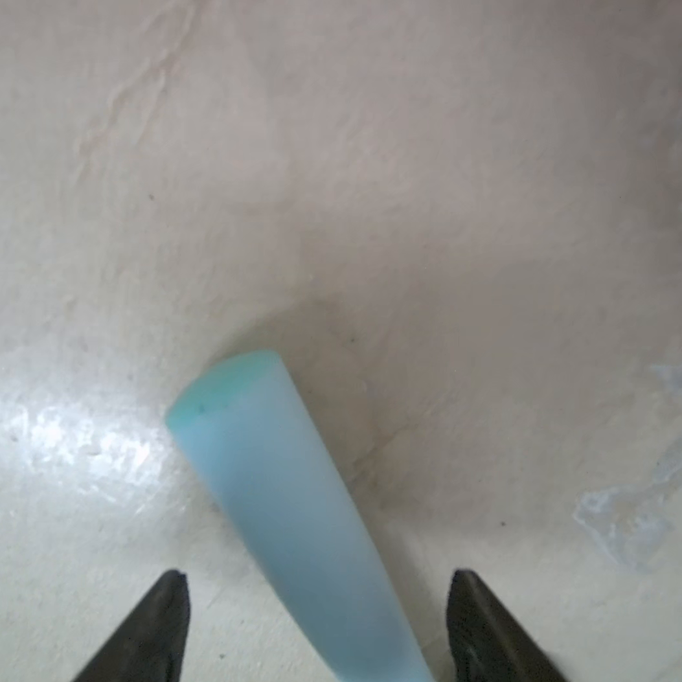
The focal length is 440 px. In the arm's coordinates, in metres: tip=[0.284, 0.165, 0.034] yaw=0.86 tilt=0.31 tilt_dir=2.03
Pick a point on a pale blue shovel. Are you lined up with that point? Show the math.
Pale blue shovel: at (276, 486)
Where the gripper would land: (321, 607)
Gap right in the picture ≈ -0.009 m
Gap up in the picture ≈ 0.028 m
Picture right, in the arm's axes = (cos(yaw), sin(yaw)) = (cos(0.86), sin(0.86)) = (0.652, 0.758)
Picture up, in the arm's axes = (-sin(yaw), cos(yaw)) = (-0.758, 0.652)
Move = gap right · picture right + gap up · picture up = -0.009 · (0.652, 0.758) + 0.028 · (-0.758, 0.652) = (-0.027, 0.011) m
Goal = tip + move = (0.284, 0.165) + (-0.027, 0.011) = (0.257, 0.176) m
Length of the move = √((-0.027)² + 0.011²) = 0.029 m
Lined up (within 0.02 m)? 0.029 ≥ 0.02, so no
